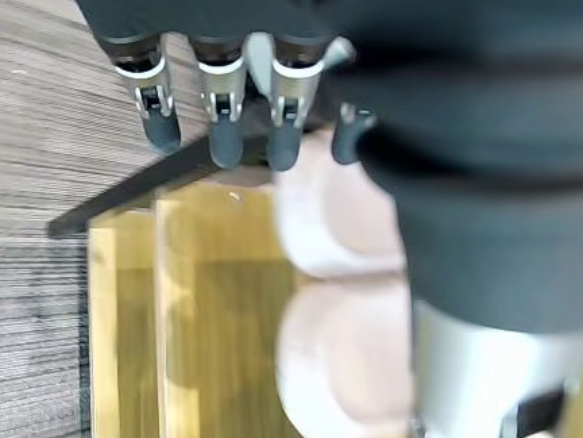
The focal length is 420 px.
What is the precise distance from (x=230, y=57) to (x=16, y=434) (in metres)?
0.579

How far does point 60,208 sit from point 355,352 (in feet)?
1.660

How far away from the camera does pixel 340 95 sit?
65 millimetres

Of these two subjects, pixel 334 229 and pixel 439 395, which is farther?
pixel 334 229

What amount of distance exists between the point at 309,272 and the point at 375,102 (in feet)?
0.555

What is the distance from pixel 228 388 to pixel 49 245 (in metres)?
0.337

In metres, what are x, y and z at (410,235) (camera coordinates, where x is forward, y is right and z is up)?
(0.061, 0.017, -0.003)

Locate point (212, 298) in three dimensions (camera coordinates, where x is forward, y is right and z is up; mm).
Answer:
(394, -75, -75)

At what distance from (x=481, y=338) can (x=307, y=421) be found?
0.535 ft

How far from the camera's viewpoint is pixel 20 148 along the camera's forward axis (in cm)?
55.3

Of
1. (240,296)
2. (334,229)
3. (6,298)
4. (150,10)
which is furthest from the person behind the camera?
(6,298)

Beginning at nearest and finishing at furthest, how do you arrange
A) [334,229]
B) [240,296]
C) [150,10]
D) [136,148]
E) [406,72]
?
[406,72], [150,10], [334,229], [240,296], [136,148]

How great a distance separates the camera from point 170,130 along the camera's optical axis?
16.4 cm

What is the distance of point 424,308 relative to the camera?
0.063m

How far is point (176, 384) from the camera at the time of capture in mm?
362

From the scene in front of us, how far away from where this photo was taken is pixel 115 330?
50.6cm

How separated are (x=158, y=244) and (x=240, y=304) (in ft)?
0.333

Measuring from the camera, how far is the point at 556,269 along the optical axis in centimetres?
5.1

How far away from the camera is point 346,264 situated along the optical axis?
0.223 meters

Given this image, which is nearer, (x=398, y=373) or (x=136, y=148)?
(x=398, y=373)

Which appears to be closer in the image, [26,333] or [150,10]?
[150,10]

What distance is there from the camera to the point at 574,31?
0.040 meters

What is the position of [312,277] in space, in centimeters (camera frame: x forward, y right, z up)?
(22.4, 1.1, -3.2)
